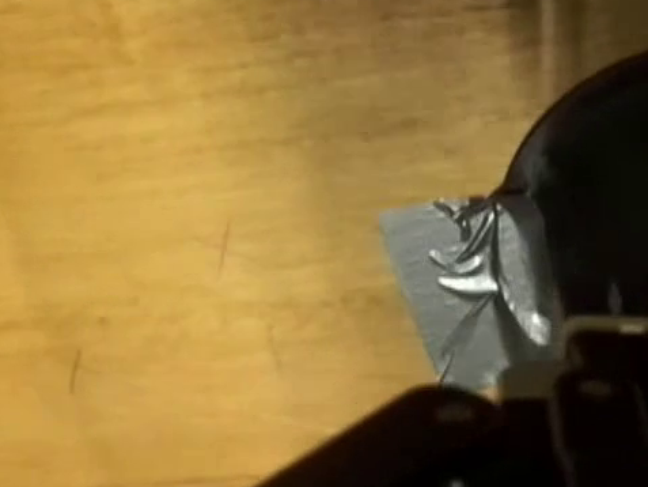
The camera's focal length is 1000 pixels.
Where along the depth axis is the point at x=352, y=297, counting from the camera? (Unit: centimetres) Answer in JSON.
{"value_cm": 28.9}
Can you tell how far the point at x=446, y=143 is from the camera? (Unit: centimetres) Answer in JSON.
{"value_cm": 25.8}
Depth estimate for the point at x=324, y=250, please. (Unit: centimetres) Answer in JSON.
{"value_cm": 28.1}
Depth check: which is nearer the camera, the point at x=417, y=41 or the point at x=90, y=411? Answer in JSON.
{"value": "point at x=417, y=41"}
